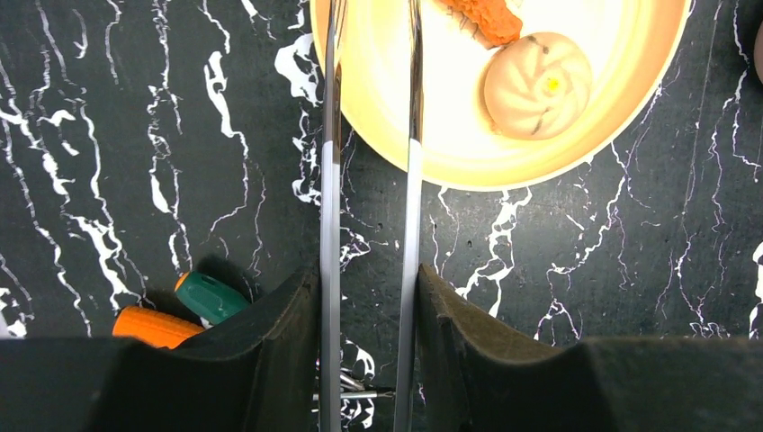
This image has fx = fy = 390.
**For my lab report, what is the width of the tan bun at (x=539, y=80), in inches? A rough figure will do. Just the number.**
2

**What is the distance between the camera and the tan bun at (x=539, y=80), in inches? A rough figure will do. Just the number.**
8

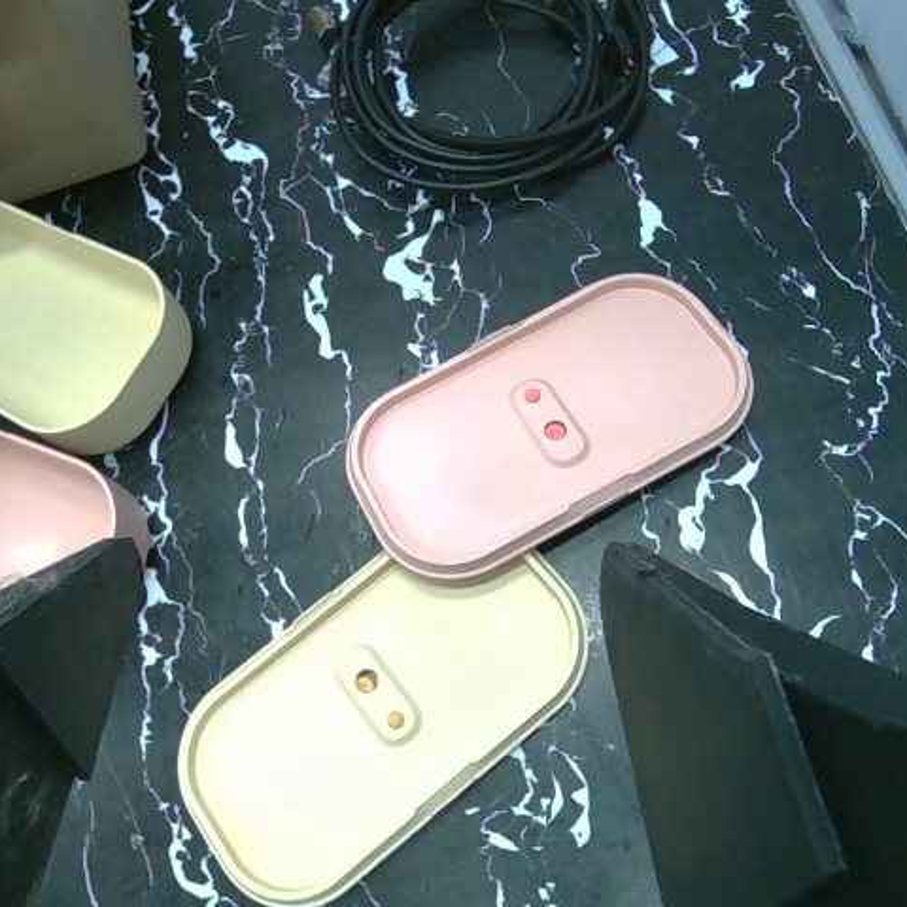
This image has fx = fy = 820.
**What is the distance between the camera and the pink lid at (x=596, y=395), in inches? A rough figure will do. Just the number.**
15

